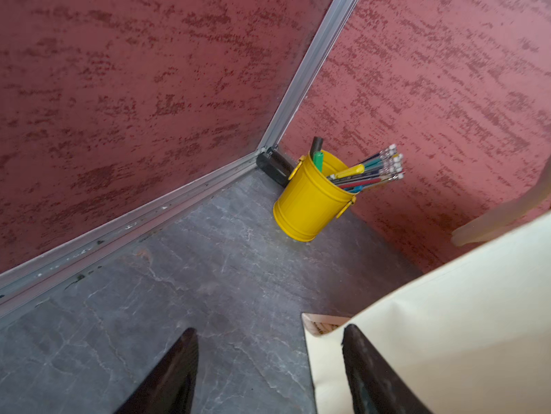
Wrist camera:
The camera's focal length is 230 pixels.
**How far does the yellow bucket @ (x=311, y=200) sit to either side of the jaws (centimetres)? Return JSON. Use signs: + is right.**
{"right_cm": 5.9}

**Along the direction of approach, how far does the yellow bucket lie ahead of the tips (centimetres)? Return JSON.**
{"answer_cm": 24.7}

